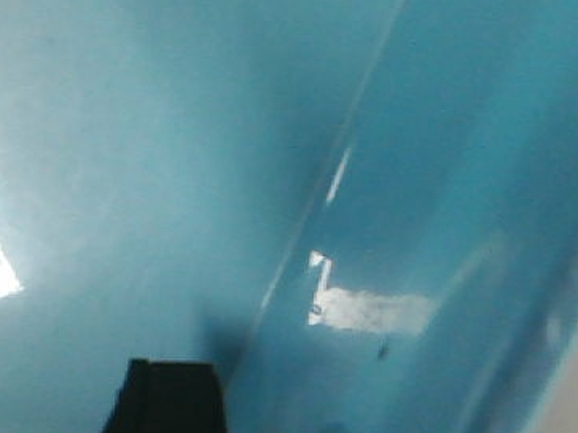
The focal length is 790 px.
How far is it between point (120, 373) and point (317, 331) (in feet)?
0.130

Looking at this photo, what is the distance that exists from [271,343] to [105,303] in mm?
26

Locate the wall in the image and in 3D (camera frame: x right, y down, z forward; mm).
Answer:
(480, 161), at (18, -5, 75)

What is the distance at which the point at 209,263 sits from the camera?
4.82 inches

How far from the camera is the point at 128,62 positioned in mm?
114

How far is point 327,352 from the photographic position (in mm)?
96

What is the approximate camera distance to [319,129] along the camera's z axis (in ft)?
0.396

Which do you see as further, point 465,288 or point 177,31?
point 177,31

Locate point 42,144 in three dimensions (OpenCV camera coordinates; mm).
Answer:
(-36, -11, 115)

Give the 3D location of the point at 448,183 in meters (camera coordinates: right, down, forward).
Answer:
(0.016, -0.003, 0.080)

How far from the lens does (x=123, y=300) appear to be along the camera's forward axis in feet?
0.400

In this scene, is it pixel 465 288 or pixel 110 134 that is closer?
pixel 465 288

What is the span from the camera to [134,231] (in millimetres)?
119

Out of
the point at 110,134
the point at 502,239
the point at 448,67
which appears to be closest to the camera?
the point at 502,239

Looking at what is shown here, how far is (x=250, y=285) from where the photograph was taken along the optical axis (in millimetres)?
124

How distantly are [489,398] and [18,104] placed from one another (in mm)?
77

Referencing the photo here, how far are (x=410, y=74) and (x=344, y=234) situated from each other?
2.4 cm

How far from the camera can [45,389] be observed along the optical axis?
0.126m
